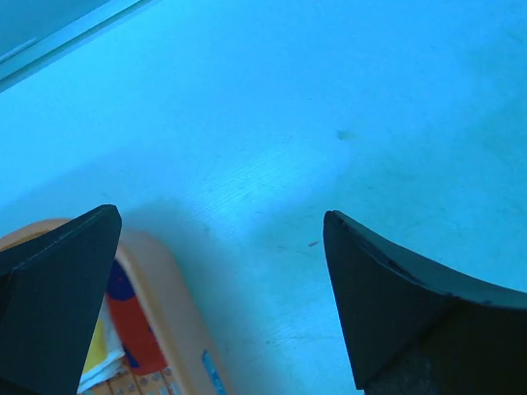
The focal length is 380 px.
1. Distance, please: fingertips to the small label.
I'd put it at 27.9 centimeters.
